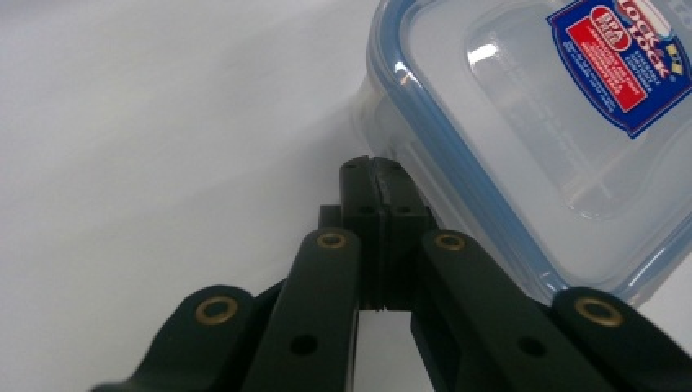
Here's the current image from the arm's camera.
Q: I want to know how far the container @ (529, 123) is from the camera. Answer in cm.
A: That's 14.8 cm.
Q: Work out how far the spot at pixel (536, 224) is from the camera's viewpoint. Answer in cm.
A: I'd estimate 14.0 cm.
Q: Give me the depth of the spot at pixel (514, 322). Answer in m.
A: Maybe 0.055 m.
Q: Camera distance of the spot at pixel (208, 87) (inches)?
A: About 4.6 in from the camera.
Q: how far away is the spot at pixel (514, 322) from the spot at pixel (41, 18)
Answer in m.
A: About 0.151 m, straight-line.
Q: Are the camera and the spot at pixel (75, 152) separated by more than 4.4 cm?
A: Yes
